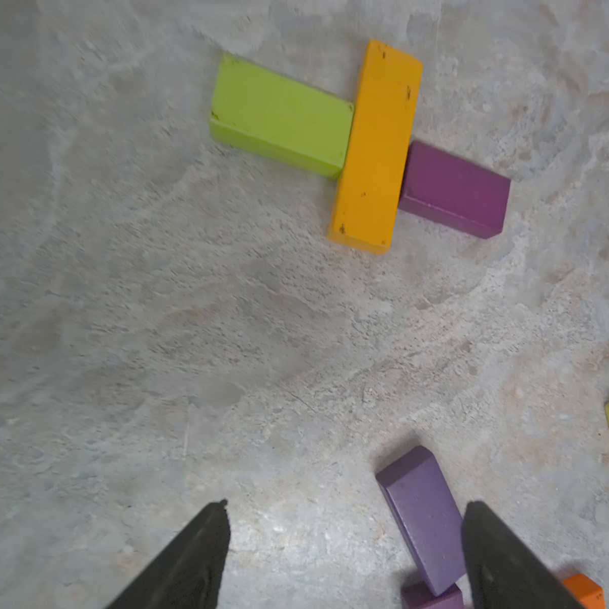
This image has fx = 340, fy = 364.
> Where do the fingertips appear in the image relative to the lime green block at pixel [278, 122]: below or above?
Below
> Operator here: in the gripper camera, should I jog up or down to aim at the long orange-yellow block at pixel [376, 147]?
Up
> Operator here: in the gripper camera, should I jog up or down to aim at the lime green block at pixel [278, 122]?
Up
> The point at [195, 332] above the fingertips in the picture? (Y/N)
Y
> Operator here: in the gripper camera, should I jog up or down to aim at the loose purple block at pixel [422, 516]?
Down
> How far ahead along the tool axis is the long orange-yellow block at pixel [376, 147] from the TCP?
11.5 cm
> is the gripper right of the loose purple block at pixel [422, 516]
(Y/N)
N
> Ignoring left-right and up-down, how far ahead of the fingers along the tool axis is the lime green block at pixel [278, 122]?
10.8 cm
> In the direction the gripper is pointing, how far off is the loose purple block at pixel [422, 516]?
4.3 cm
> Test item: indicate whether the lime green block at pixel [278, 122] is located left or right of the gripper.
Left
